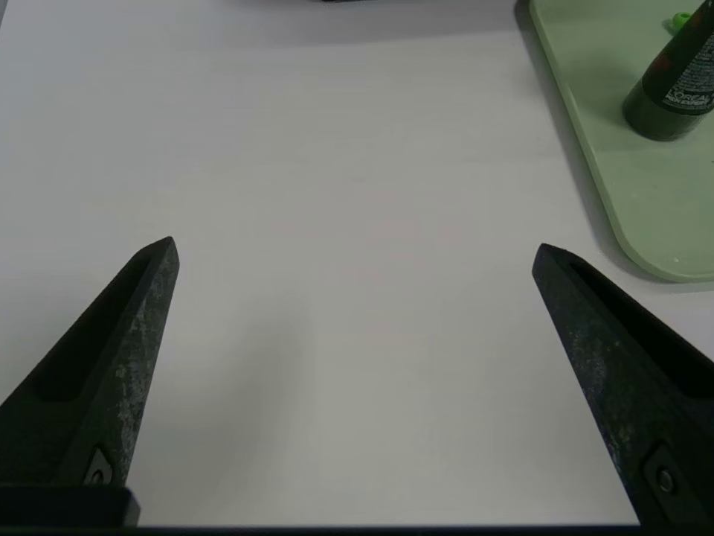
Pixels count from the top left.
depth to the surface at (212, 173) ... 31.2 centimeters.
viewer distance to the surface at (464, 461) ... 24.6 centimeters.
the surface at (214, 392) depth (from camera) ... 25.3 centimeters.
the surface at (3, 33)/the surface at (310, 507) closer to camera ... The surface at (310, 507).
